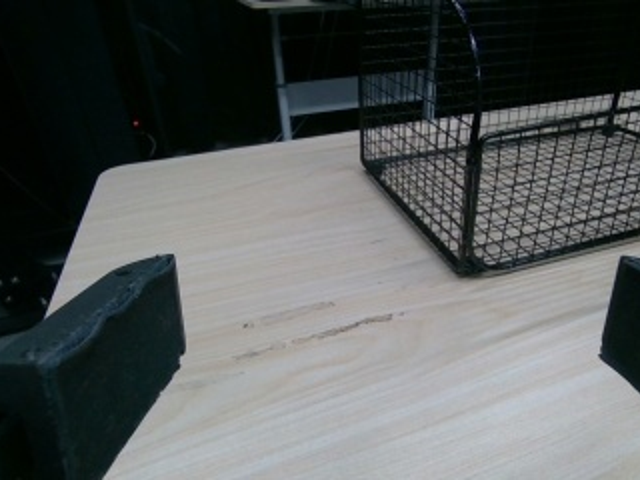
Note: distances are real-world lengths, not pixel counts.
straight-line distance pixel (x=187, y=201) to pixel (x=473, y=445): 0.33m.
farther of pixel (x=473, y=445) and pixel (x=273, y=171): Pixel (x=273, y=171).
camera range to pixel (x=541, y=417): 0.19m.
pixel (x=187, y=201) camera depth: 0.42m.
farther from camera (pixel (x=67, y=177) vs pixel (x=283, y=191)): Pixel (x=67, y=177).
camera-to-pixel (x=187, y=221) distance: 0.38m.
